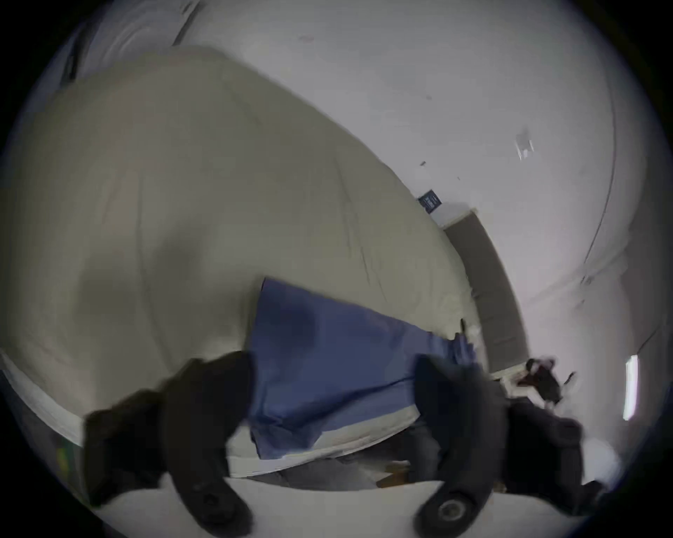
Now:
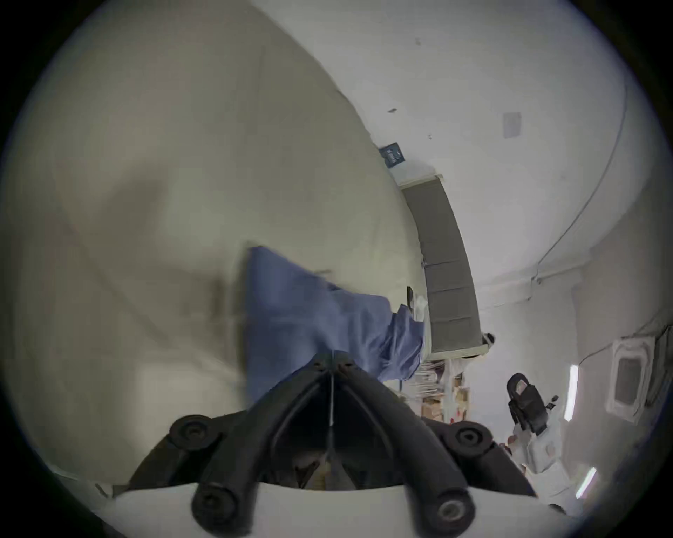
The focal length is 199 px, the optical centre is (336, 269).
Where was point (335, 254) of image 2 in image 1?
[413, 306]
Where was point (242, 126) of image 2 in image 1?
[357, 241]
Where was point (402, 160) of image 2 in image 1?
[439, 203]
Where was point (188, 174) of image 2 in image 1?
[352, 281]
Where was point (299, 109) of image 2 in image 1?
[371, 206]
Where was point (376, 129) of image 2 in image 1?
[412, 182]
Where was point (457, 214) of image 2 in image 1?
[497, 239]
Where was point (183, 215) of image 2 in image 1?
[357, 302]
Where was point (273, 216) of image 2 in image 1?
[385, 293]
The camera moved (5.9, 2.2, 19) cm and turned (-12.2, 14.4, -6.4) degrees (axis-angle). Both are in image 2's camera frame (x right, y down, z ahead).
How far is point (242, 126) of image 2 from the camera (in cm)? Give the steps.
In image 1: (357, 241)
Lens distortion: too large to triangulate
Estimated depth: about 16.1 cm
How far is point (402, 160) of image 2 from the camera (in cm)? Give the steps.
In image 1: (439, 203)
Lens distortion: too large to triangulate
Estimated depth: about 117.0 cm
